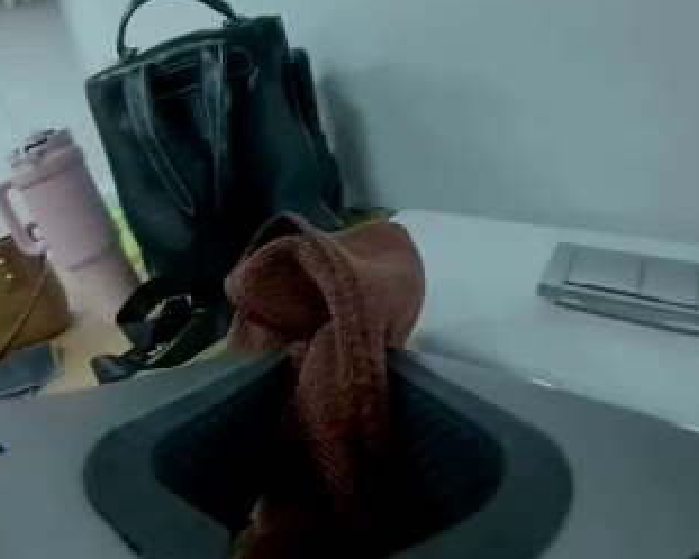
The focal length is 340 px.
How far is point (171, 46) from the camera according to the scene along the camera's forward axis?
10.78 inches

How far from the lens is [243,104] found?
313 mm

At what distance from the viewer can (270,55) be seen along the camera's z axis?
301 millimetres

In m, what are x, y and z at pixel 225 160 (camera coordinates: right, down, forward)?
(-0.123, -0.113, 0.307)

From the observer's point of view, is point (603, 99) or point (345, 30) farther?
point (345, 30)

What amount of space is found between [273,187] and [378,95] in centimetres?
16.7

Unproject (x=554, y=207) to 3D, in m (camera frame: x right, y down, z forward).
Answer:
(0.195, -0.059, 0.294)

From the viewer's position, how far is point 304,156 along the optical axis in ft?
1.16

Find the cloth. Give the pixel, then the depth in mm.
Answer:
[329, 340], 98 mm

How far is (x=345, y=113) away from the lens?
40.8cm

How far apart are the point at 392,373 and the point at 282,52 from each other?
34.9cm

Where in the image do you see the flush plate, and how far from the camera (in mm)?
(634,281), 138 mm

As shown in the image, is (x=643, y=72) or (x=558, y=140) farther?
(x=558, y=140)

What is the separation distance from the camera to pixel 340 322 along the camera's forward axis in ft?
0.32

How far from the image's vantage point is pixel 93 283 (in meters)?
0.38

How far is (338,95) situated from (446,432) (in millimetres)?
420

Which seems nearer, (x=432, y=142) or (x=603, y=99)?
(x=603, y=99)

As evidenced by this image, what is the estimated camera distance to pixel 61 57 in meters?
2.03

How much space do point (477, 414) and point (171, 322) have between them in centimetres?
36.8
